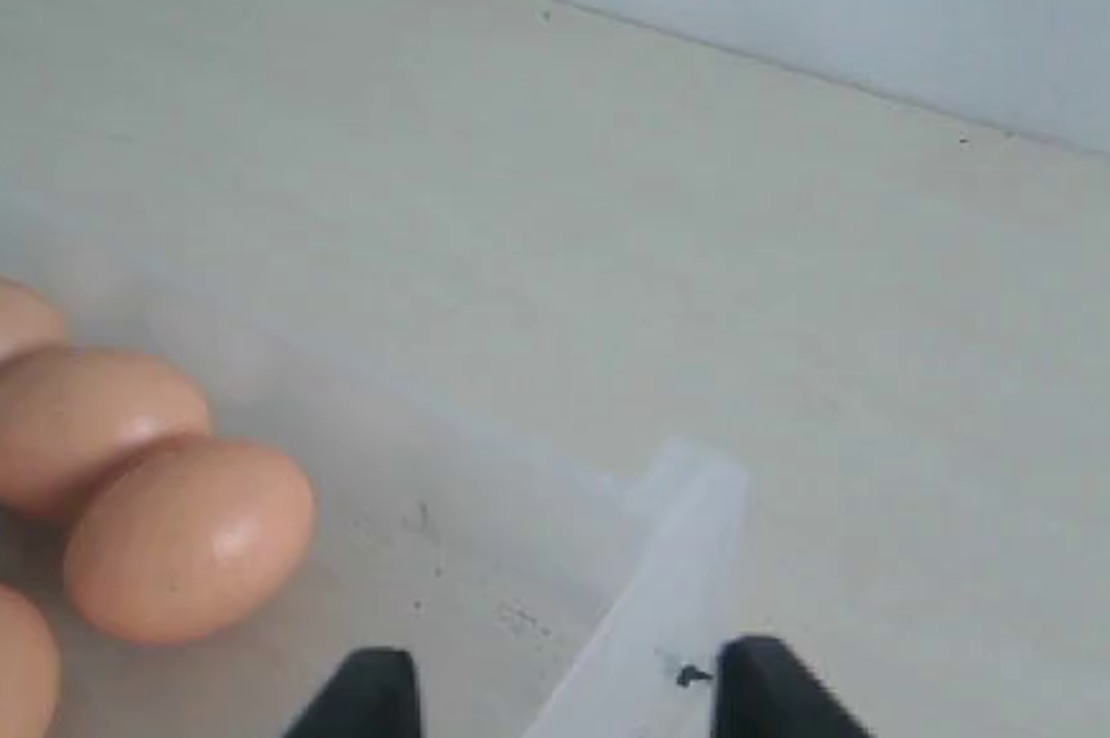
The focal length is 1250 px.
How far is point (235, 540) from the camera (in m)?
0.279
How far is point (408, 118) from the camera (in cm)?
45.7
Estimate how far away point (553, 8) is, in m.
0.508
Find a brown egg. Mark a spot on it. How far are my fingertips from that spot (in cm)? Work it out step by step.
Where the fingertips would meet: pixel (564, 734), depth ≈ 12.0 cm
Brown egg: pixel (192, 538), depth ≈ 27.7 cm
Ahead = object depth − fingertip depth = 27.7 − 12.0 = 15.7 cm
Right of the fingertips ≈ -8.0 cm
Down from the fingertips ≈ 0.1 cm
Distance = √(ahead² + right² + down²) = √(15.7² + (-8.0)² + 0.1²) = 17.6 cm
